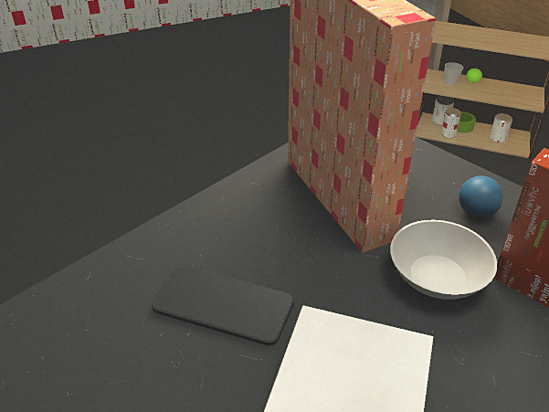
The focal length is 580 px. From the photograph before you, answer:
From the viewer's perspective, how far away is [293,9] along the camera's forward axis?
0.716 m

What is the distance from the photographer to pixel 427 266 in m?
0.702

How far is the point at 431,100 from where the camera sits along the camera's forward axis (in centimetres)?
282.4

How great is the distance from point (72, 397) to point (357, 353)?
28.0 centimetres

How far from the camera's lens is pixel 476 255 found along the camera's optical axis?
2.273 feet

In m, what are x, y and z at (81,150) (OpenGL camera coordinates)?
(-0.816, 0.237, -2.488)

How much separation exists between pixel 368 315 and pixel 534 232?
0.666ft

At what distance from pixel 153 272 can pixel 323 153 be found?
10.24 inches

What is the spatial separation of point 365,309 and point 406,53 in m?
0.285

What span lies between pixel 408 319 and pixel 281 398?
0.197 meters

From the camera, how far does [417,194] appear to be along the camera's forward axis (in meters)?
0.817

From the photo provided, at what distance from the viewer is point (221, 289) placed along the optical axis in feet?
2.201

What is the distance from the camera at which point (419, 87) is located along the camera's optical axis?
0.597 metres

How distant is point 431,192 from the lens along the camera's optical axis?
820mm

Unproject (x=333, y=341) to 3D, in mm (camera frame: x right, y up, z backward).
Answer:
(58, -131, -565)

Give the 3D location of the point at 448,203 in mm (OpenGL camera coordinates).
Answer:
(244, 4, -801)

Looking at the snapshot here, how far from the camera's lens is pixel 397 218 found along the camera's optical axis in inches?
28.16
